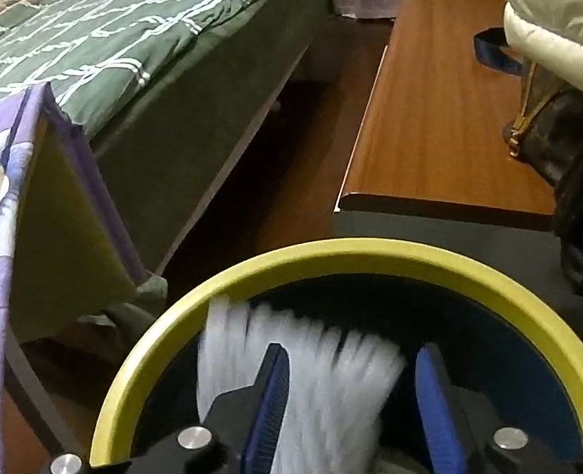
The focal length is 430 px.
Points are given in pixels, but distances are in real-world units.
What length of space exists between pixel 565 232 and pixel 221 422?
25.7cm

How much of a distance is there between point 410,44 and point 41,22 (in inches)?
72.41

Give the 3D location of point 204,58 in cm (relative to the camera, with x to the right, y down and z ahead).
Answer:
(-22.0, -43.2, 97.6)

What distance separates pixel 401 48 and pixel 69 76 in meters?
0.725

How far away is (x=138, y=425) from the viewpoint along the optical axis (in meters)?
0.185

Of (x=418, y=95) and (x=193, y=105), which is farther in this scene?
(x=193, y=105)

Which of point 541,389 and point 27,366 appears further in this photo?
point 27,366

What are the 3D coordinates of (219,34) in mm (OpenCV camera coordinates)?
(-203, -528, 1040)

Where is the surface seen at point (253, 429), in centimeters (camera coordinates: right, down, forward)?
(-0.9, 3.9, 8.2)

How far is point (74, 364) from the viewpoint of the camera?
0.840 m

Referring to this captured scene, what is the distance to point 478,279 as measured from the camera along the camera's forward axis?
20.1cm

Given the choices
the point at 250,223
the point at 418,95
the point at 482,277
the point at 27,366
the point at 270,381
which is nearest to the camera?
the point at 270,381

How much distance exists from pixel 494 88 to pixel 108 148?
2.154 feet

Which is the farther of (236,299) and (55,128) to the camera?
(55,128)

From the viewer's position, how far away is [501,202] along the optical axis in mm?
414

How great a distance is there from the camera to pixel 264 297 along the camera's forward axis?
0.232m

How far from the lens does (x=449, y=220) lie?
0.431m

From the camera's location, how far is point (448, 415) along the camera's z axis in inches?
3.20

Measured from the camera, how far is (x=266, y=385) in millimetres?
98

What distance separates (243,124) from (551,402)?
1.122 meters

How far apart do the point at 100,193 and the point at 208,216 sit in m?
0.896

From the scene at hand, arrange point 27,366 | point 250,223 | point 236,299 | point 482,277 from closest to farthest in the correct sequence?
point 482,277 < point 236,299 < point 27,366 < point 250,223

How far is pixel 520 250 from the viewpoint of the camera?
39.9cm
